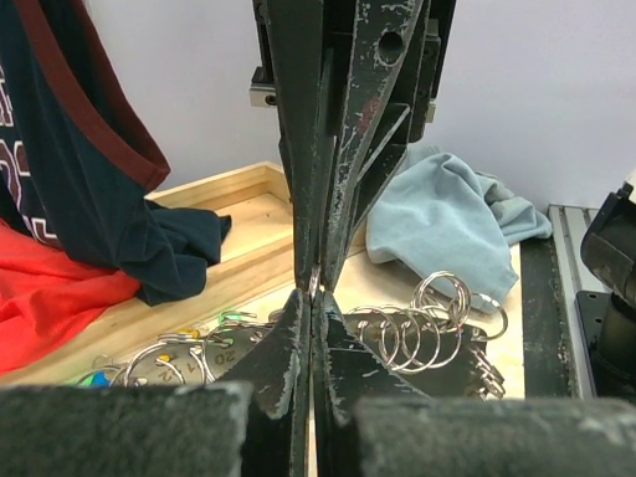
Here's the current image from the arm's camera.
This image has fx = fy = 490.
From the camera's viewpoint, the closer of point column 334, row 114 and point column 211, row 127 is point column 334, row 114.
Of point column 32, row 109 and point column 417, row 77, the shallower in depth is point column 417, row 77.
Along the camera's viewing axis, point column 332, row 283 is six inches out.
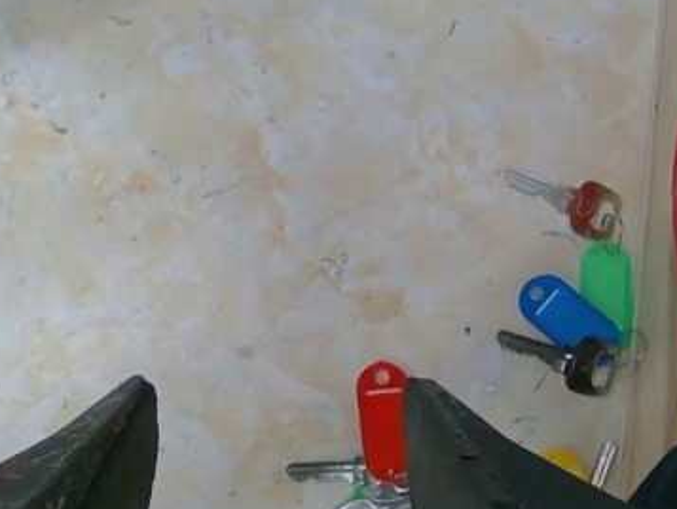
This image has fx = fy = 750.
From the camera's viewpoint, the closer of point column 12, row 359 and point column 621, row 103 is point column 12, row 359.
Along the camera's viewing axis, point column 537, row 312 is twelve inches out.
